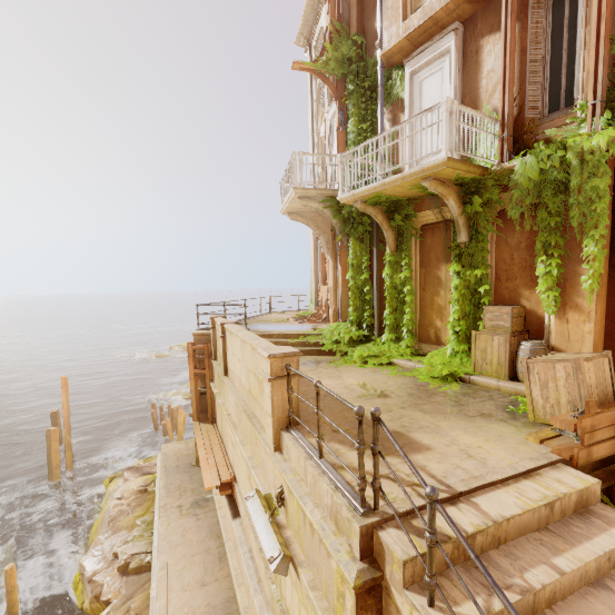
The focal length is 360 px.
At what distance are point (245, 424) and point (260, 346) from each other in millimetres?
2277

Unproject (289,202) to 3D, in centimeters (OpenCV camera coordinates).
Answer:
(-60, -370, 1296)

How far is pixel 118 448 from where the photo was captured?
2398cm

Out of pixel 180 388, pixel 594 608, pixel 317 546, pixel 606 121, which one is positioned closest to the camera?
pixel 594 608

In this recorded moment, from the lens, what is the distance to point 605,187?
5.76 meters

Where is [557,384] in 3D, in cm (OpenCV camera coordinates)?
(365, 112, 496)

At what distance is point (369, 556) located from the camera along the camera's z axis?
3206 mm

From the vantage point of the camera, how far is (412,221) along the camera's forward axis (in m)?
9.71

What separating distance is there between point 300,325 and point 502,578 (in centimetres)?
1214

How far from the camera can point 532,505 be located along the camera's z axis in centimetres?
339

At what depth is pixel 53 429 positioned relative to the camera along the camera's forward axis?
18425 mm

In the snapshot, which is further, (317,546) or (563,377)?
(563,377)

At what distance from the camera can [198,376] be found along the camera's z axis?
13583mm

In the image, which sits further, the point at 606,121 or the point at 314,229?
the point at 314,229

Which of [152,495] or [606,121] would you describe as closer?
[606,121]

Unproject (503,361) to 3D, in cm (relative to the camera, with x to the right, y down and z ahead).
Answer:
(407, 114, 715)

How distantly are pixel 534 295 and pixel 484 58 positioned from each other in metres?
5.51

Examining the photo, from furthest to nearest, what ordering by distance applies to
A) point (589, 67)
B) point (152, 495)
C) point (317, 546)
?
point (152, 495), point (589, 67), point (317, 546)

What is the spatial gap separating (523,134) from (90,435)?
101 ft

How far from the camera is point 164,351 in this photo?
6014cm

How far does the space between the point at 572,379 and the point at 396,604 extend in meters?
3.83

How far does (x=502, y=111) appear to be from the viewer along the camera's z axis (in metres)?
7.54

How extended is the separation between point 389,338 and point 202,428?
7.34 m
